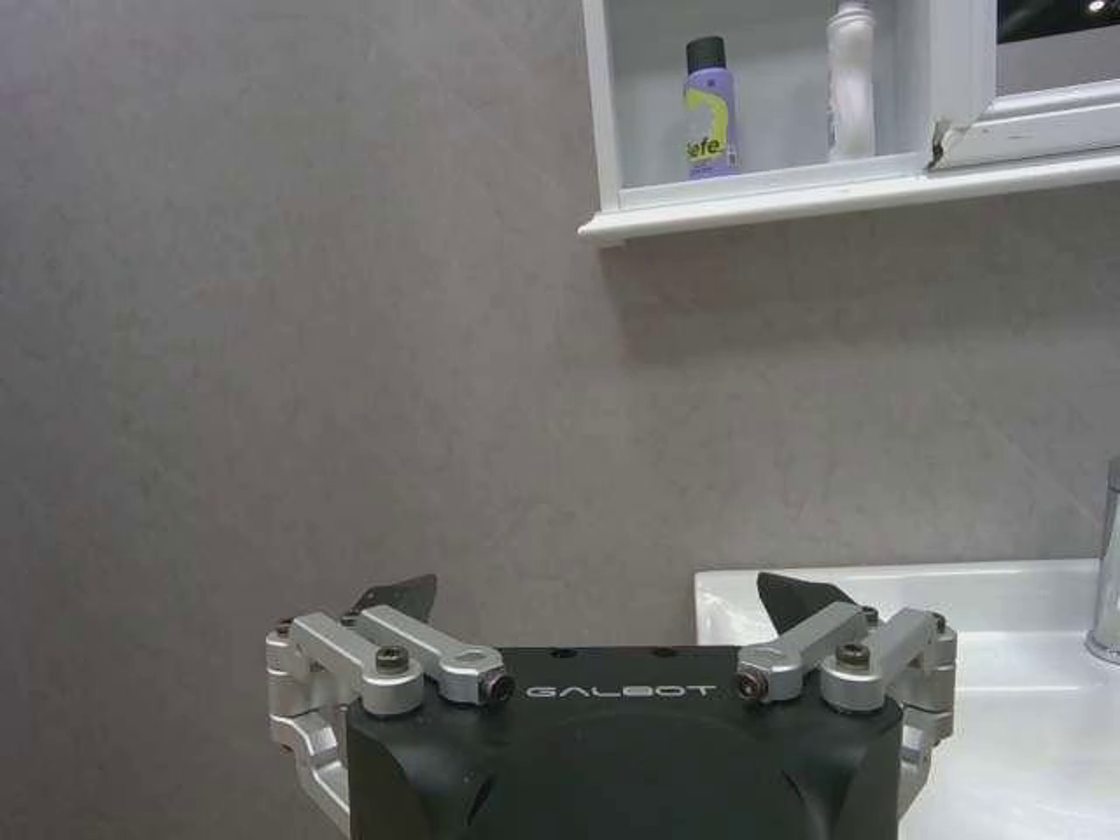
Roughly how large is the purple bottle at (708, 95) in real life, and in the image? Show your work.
Physical size ≈ 12.0 cm
Endpoints: (705, 37), (713, 175)
Apparent size = sqrt((713 - 705)^2 + (175 - 37)^2) = 138 px
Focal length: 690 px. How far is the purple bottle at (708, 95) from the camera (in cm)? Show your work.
Depth = focal length * physical size / apparent size = 690 * 12.0 / 138 = 60.0 cm
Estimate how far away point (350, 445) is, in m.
0.83
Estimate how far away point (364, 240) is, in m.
0.78
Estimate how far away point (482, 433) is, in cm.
79.2
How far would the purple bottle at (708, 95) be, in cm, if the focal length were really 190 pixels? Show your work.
Depth = focal length * physical size / apparent size = 190 * 12.0 / 138 = 16.5 cm
